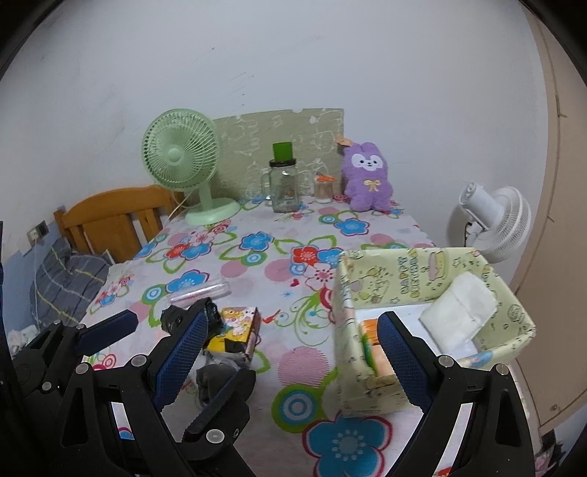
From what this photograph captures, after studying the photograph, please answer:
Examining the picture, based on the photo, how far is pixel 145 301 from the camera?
0.33 m

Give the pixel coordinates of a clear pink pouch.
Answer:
(200,292)

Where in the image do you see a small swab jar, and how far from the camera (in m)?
[323,189], 0.624 m

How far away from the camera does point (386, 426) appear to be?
0.16 metres

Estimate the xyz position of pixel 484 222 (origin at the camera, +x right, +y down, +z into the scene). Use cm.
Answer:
(62.6, -9.5, 53.3)

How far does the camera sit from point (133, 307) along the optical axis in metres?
0.32

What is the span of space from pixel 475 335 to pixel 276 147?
55.7cm

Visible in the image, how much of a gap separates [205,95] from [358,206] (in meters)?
0.58

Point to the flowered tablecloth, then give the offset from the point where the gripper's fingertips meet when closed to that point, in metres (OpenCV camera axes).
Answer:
[301, 257], offset (0.016, -0.026, 0.288)

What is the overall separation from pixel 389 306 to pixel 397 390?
0.17m

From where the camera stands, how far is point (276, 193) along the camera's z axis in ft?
1.90

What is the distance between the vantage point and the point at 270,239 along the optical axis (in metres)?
0.48

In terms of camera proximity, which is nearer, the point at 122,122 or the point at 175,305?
the point at 175,305

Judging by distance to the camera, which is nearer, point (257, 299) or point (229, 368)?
point (229, 368)

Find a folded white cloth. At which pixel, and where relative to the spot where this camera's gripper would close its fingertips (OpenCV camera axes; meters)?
(460,312), offset (0.192, 0.033, 0.070)

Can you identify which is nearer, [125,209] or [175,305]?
[175,305]

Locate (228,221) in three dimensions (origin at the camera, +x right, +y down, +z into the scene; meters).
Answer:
(-0.172, -0.082, 0.592)

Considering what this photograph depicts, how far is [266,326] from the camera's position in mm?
288

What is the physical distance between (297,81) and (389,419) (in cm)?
76.3

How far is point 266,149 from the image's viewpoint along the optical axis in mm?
650

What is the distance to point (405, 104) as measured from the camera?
0.53m

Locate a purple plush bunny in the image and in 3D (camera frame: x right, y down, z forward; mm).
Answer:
(367, 178), at (199, -193, 555)

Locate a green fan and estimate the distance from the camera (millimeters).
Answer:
(183, 165), 460 millimeters
